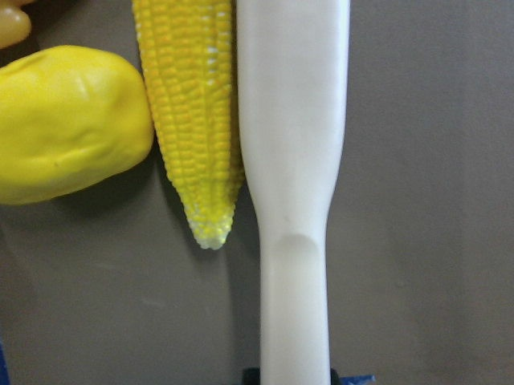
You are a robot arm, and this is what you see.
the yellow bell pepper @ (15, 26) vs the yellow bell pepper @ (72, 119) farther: The yellow bell pepper @ (15, 26)
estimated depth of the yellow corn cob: 0.148 m
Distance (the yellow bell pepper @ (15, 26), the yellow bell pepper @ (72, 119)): 0.065 m
